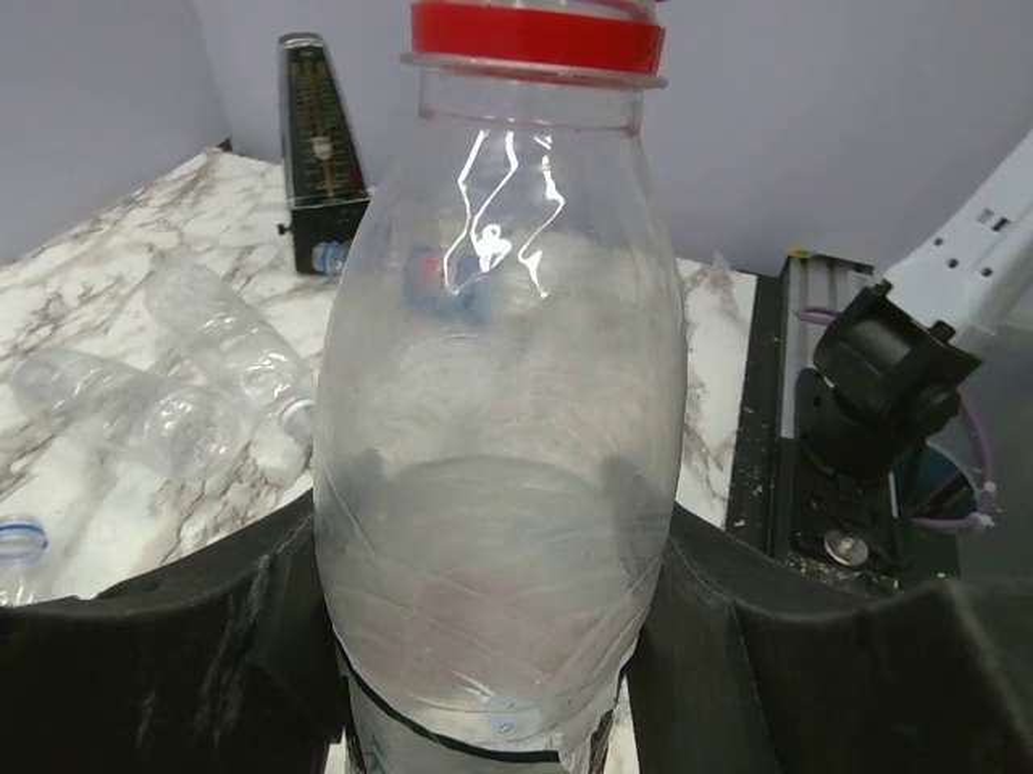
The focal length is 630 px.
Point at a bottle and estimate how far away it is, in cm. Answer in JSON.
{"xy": [501, 407], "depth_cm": 7.5}
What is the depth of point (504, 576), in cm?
7.9
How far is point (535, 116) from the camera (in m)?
0.07
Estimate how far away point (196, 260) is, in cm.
63.9
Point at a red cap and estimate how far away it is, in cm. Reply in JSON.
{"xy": [504, 33], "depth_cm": 6.6}
